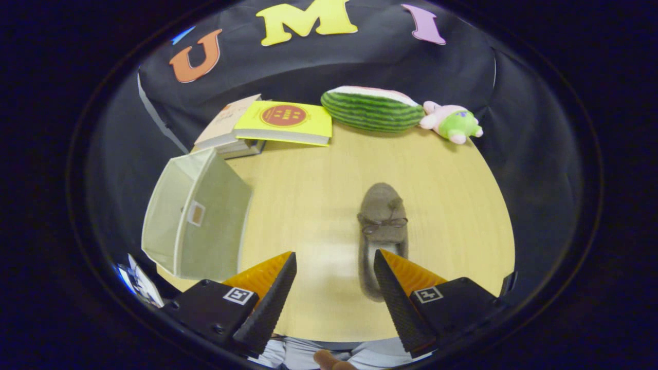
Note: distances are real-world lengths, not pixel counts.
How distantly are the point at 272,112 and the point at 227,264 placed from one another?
18.38 inches

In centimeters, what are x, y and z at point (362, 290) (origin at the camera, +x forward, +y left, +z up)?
(21.8, -4.7, -19.5)

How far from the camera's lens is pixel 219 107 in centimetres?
55.1

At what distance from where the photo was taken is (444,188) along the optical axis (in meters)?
0.337

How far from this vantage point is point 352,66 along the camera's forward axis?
16.46 inches

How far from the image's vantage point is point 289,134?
39.2 centimetres

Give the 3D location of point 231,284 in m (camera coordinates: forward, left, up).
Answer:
(0.076, 0.070, -0.076)

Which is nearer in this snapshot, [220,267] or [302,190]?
[220,267]

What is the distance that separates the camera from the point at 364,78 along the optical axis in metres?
0.470

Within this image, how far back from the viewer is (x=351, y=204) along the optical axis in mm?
321

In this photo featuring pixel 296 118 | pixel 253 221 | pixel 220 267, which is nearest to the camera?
pixel 220 267

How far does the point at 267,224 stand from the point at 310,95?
55.8cm

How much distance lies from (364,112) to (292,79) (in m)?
0.353

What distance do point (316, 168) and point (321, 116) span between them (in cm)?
20.5

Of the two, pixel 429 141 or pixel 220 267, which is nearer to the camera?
pixel 220 267

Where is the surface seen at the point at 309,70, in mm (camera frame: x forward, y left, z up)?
(443, 89, 485)

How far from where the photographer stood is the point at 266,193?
337 millimetres

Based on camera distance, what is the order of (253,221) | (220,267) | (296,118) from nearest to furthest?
(220,267) < (253,221) < (296,118)

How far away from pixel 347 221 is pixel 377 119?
304 mm

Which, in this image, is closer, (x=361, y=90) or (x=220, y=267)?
(x=220, y=267)

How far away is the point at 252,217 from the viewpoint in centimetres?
30.1

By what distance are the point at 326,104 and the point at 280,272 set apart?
1.576 feet

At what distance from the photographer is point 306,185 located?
1.146ft
